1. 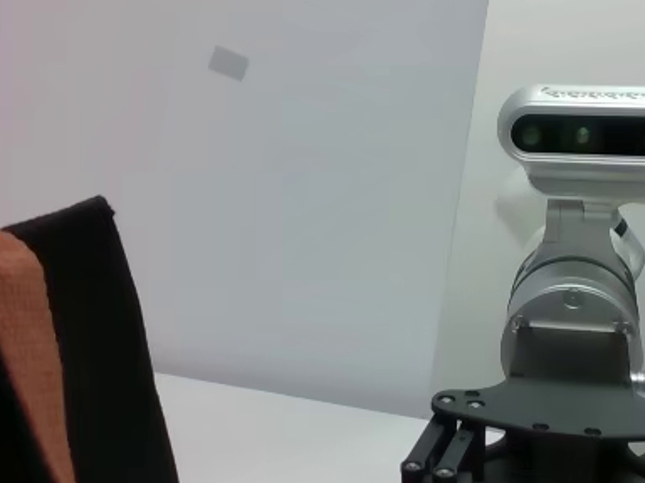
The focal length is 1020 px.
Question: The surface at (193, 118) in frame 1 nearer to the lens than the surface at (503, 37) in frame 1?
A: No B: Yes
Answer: B: Yes

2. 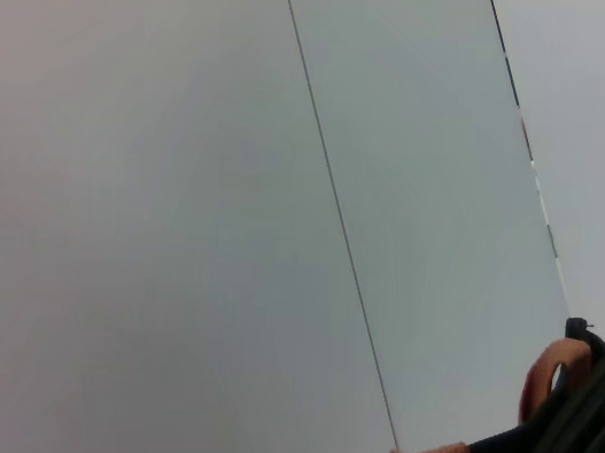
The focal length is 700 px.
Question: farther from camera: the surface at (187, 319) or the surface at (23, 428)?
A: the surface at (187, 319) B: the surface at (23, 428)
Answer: A: the surface at (187, 319)

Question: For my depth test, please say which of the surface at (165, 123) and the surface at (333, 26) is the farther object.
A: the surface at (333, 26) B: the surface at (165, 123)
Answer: A: the surface at (333, 26)

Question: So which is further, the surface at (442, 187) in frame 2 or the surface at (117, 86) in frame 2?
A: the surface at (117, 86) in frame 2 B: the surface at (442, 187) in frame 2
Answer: B: the surface at (442, 187) in frame 2

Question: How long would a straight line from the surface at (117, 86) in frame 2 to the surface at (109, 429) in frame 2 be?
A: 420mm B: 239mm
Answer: B: 239mm

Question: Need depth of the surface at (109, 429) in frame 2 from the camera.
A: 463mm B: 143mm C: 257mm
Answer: A: 463mm

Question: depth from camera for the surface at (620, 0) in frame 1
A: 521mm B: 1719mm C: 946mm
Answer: B: 1719mm

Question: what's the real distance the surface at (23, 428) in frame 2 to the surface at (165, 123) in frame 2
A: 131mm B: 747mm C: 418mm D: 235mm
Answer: D: 235mm

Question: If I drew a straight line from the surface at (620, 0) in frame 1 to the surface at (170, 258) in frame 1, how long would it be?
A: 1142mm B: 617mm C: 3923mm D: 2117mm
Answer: A: 1142mm

